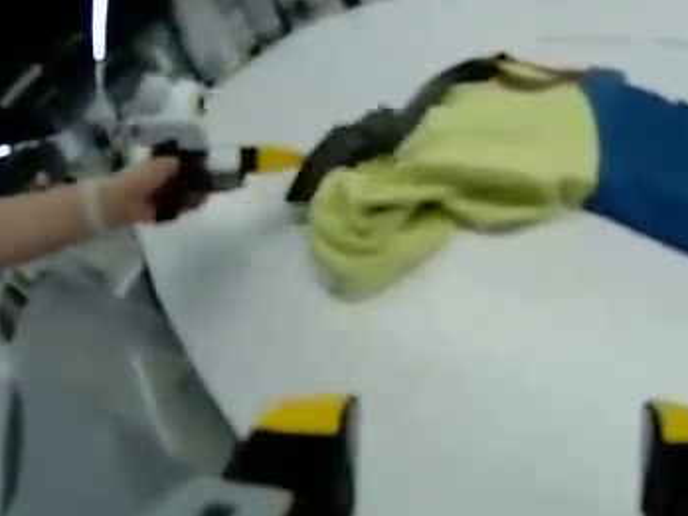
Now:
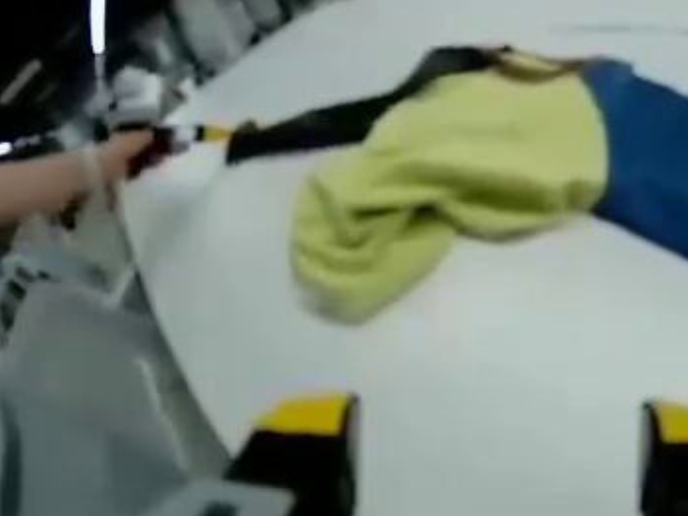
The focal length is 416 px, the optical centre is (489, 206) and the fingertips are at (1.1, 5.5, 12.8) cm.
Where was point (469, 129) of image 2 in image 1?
[473, 133]
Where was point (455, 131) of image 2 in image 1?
[461, 135]
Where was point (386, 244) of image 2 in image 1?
[391, 234]
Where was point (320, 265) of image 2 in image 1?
[330, 251]
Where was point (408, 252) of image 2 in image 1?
[410, 241]
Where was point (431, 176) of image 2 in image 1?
[437, 176]
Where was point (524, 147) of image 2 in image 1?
[523, 149]
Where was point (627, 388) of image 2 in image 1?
[621, 379]
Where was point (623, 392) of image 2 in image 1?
[617, 383]
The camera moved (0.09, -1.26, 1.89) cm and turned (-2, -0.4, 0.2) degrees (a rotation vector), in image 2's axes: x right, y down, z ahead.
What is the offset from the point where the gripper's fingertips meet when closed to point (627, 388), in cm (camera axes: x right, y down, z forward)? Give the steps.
In image 1: (621, 379)
Lens distortion: too large to triangulate
Depth ≈ 17.5 cm
Right of the camera ≈ 6.5 cm
Down from the camera ≈ 8.6 cm
From the fingertips = (right, down, depth) - fingertips = (6.5, 8.6, 17.5) - (1.1, 5.5, 12.8) = (5.4, 3.1, 4.7) cm
Between the fingers? no
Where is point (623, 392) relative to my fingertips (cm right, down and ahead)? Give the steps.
In image 1: (617, 383)
Lens distortion: too large to triangulate
Depth ≈ 17.4 cm
Right of the camera ≈ 6.3 cm
Down from the camera ≈ 8.7 cm
From the fingertips = (right, down, depth) - fingertips = (6.3, 8.7, 17.4) - (1.1, 5.5, 12.8) = (5.2, 3.2, 4.6) cm
Between the fingers? no
